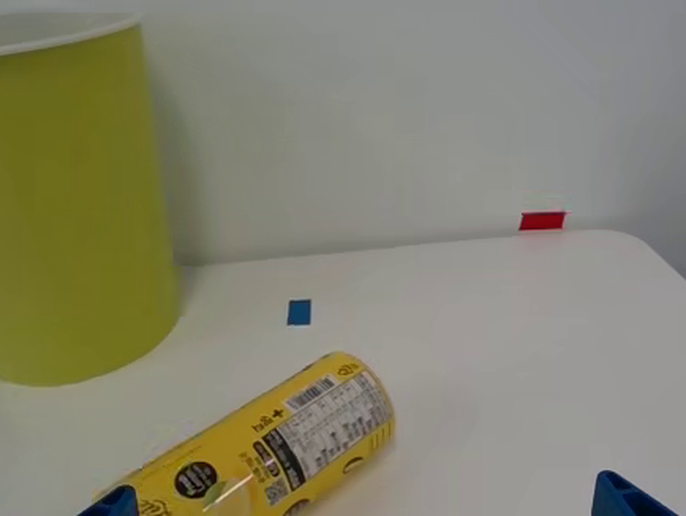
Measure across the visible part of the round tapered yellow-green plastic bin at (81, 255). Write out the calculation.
Real span ~ 27.8 cm
Edges: (83, 15), (83, 379)
Apparent span = 379 - 15 = 364 px
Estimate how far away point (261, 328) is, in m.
0.51
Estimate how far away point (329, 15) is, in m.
0.50
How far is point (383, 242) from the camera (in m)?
0.62
